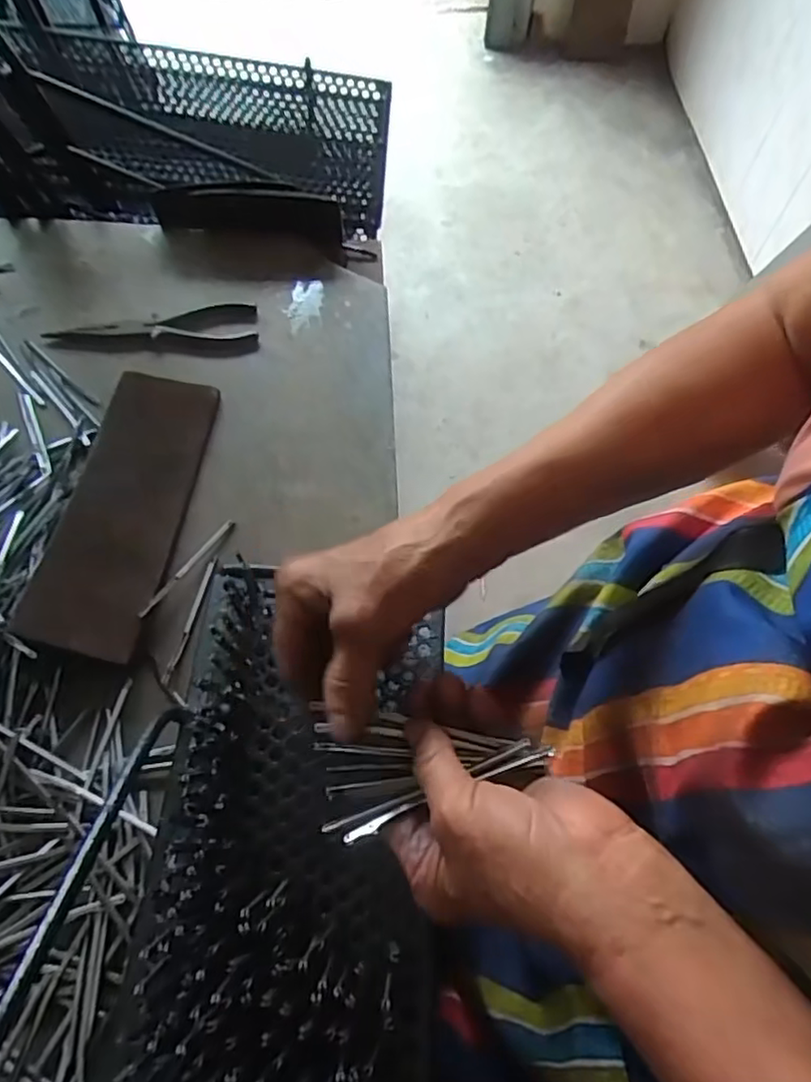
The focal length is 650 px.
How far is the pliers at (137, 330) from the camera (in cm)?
60.6
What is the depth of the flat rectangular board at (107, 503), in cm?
50.9
